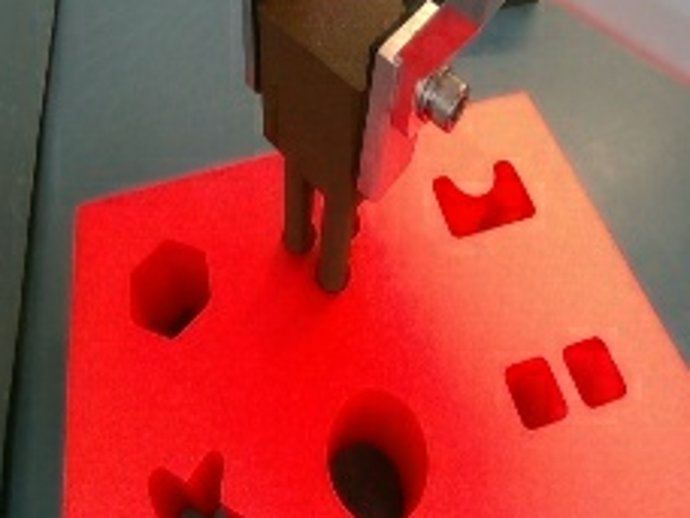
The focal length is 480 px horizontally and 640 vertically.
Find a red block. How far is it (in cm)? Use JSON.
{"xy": [546, 410], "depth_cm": 18.4}
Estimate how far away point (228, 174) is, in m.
0.228
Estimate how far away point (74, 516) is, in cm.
16.1
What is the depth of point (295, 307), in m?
0.195
